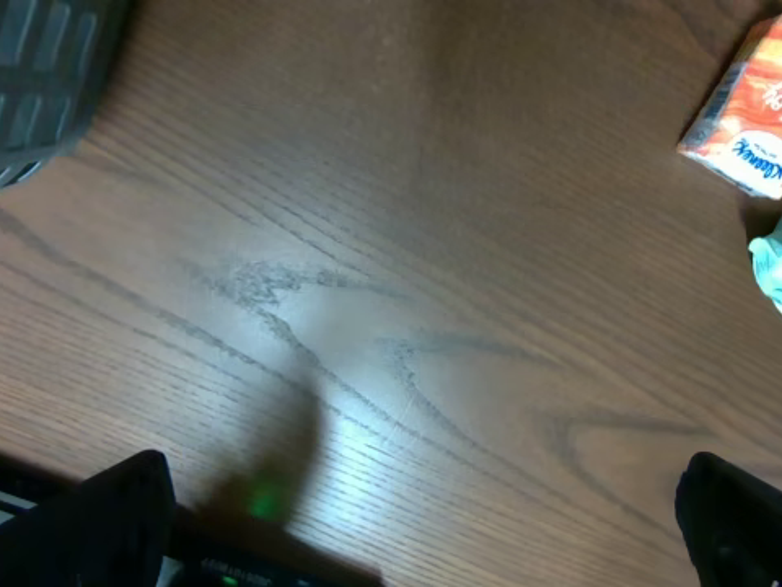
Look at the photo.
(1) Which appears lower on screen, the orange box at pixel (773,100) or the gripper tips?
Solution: the gripper tips
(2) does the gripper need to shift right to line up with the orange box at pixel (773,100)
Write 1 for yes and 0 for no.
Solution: 1
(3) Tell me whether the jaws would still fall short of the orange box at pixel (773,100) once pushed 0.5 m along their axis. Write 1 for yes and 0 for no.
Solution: 0
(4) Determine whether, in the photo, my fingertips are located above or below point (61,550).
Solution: above
